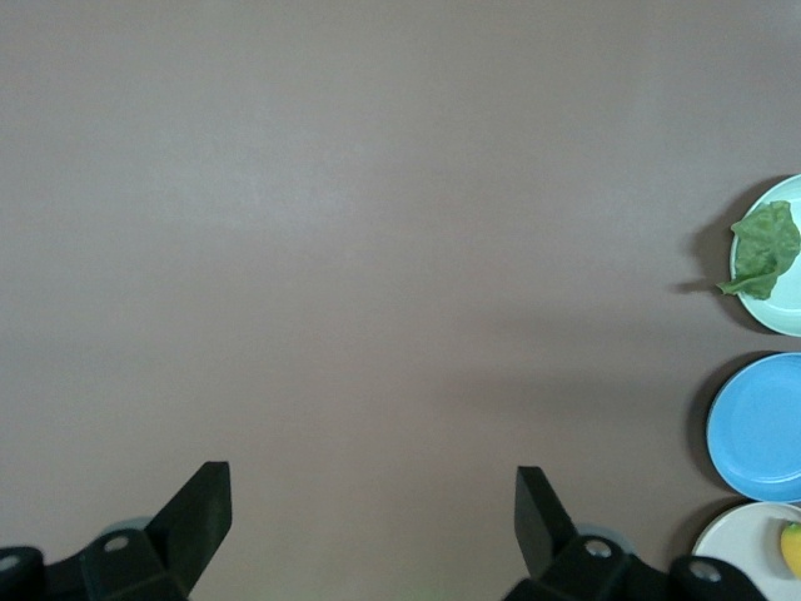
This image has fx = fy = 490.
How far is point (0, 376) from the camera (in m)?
0.622
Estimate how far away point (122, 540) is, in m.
0.106
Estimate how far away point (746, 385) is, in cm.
60.9
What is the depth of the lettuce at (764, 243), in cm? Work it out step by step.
Actual size ≈ 11.3 cm
Edge pixels: (752, 297), (774, 202)
Apparent size = √((774 − 752)² + (297 − 202)²) = 98 px
Distance = focal length × actual size / apparent size = 490 × 11.3 / 98 = 56.5 cm
